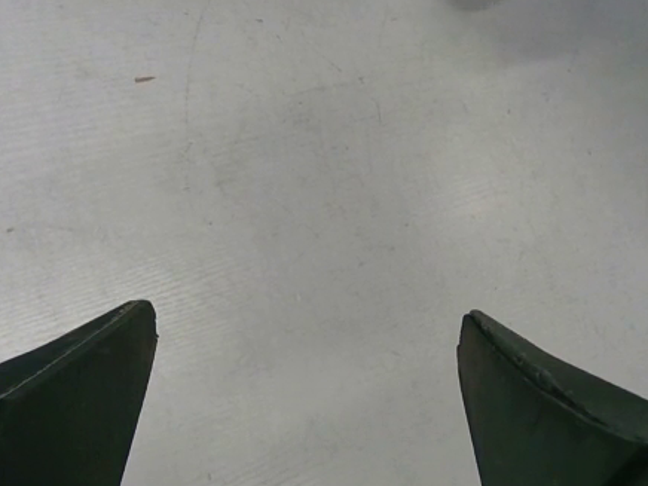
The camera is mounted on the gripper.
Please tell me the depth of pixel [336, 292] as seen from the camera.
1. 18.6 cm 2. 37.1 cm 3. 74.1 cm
2.
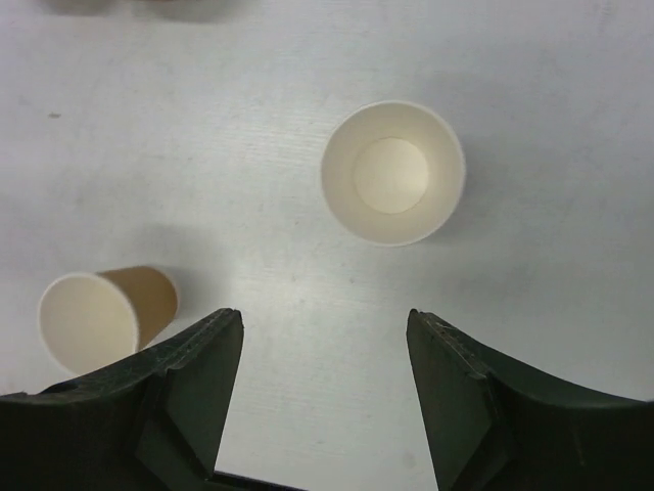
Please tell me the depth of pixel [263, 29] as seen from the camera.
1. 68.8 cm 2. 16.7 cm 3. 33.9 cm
3.
